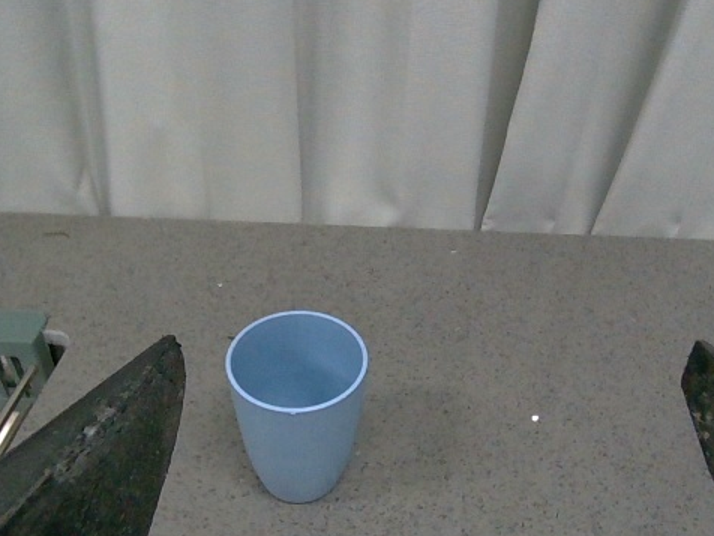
<question>Please verify whether the lens is less than 1000 millimetres from pixel (240,316).
[A] Yes
[B] No</question>
<answer>[A] Yes</answer>
<question>Can you measure pixel (240,316) to pixel (207,293)?
[A] 79 millimetres
[B] 46 millimetres</question>
<answer>[B] 46 millimetres</answer>
<question>How far does the camera sit from pixel (158,227)?
[A] 1361 millimetres
[B] 640 millimetres</question>
<answer>[B] 640 millimetres</answer>
